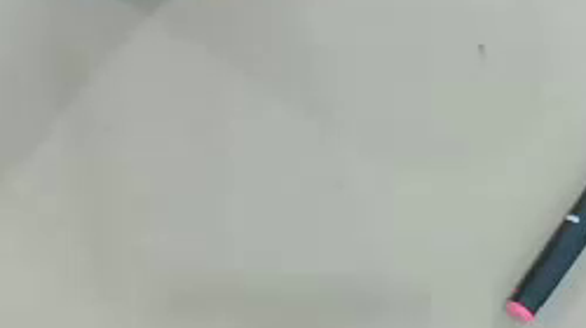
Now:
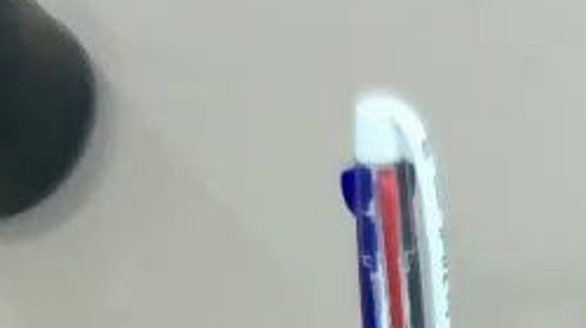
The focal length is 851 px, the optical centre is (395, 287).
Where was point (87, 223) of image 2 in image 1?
out of view
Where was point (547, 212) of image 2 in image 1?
out of view
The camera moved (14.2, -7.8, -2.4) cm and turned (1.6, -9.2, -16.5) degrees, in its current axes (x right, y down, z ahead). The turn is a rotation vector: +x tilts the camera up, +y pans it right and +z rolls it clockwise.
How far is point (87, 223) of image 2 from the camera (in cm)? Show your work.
In image 1: out of view, so can't triangulate
Depth ≈ 28.3 cm
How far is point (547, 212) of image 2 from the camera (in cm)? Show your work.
In image 1: out of view, so can't triangulate
Depth ≈ 28.3 cm
